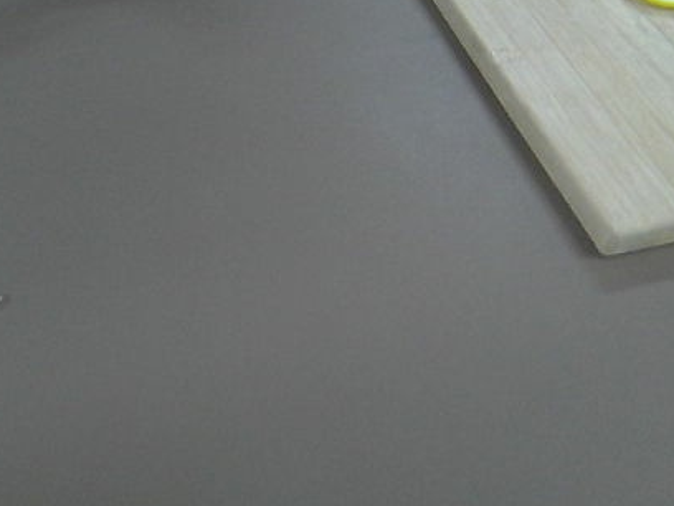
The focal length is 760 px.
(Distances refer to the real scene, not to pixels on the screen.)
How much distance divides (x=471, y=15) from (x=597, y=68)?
8.5cm

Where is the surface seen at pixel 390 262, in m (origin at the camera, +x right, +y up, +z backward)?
(0.026, -0.004, -0.367)

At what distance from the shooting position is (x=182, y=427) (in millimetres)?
307

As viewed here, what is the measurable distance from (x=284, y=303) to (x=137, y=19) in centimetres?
25.9

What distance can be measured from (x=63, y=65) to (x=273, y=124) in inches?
5.69

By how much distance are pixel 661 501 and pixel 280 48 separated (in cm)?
33.5

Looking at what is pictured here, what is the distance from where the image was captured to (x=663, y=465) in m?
0.298

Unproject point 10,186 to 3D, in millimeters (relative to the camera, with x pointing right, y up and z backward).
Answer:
(-172, 35, -400)

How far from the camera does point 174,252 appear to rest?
0.370m

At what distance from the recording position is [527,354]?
332mm

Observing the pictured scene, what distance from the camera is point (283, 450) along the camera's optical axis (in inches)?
11.85

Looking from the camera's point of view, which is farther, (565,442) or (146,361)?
(146,361)

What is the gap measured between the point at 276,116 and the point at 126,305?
15.0cm

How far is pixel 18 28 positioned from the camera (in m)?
0.498

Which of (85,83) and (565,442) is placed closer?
(565,442)

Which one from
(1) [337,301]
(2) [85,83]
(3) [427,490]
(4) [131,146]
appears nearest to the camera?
(3) [427,490]

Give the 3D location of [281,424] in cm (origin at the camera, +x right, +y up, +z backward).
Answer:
(-2.3, -7.0, -30.9)

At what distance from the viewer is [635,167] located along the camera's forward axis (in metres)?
0.387

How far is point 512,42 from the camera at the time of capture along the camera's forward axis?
45.9cm

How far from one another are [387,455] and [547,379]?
7.8 centimetres

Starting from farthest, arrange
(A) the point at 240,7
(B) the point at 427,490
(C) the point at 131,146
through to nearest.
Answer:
(A) the point at 240,7 > (C) the point at 131,146 > (B) the point at 427,490

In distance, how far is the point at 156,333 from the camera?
1.109 feet

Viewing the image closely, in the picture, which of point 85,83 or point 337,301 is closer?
point 337,301
